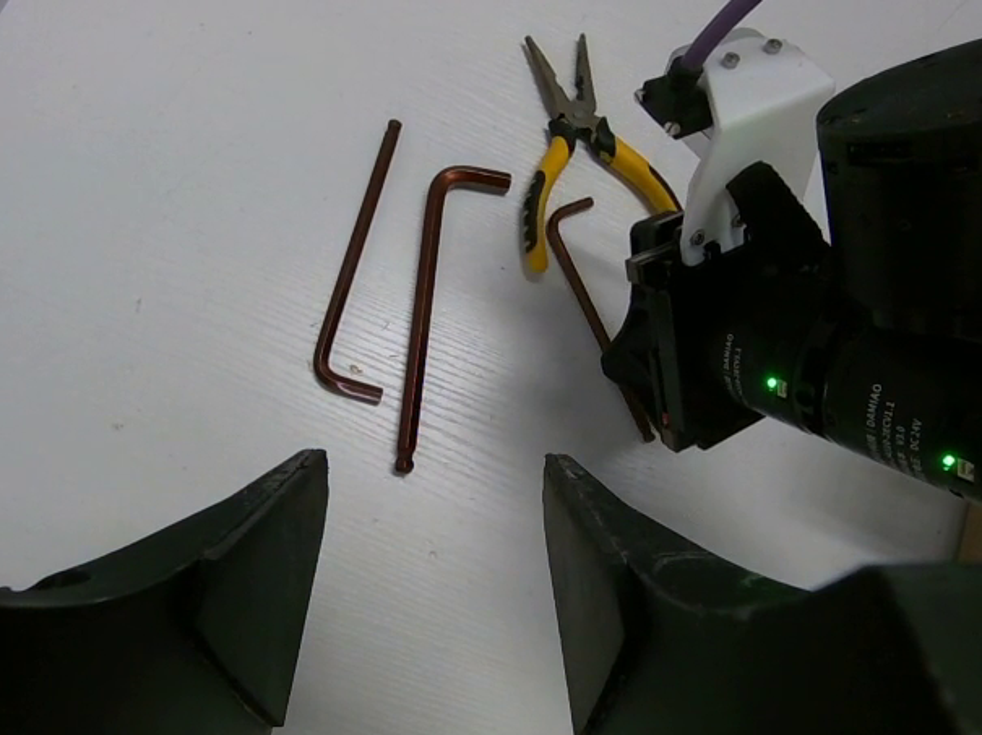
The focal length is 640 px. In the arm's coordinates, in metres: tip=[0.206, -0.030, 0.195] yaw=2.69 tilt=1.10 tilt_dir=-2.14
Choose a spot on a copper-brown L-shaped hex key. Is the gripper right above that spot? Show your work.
Copper-brown L-shaped hex key: pixel (484, 179)
Going straight down, the gripper lands at: (369, 498)
Error right in the image ≈ 0.059 m
Error up in the image ≈ 0.180 m
Image right, in the arm's axes = (cos(yaw), sin(yaw)) = (cos(2.69), sin(2.69)) = (-0.900, 0.436)
Image up, in the arm's axes = (-sin(yaw), cos(yaw)) = (-0.436, -0.900)
Move = error right * image right + error up * image up = 0.059 * (-0.900, 0.436) + 0.180 * (-0.436, -0.900) = (-0.132, -0.136) m
New position = tip + move = (0.206, -0.030) + (-0.132, -0.136) = (0.074, -0.166) m
Distance to move = sqrt((-0.132)^2 + (-0.136)^2) = 0.190 m
Lined up (within 0.02 m)? 0.190 >= 0.02, so no
